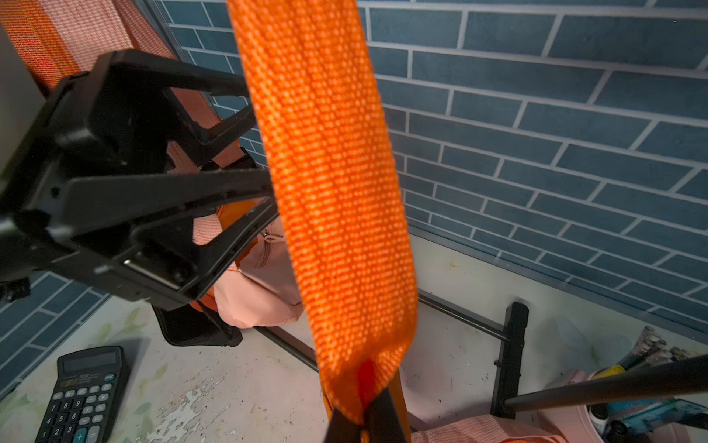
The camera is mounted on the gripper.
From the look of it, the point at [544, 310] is 17.8 inches from the camera.
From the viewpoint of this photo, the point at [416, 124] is 16.3 inches away.
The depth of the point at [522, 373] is 15.8 inches.
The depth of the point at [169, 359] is 18.3 inches.
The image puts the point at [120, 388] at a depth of 17.2 inches.
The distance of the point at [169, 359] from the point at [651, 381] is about 25.2 inches.
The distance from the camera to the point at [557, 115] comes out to 12.1 inches.
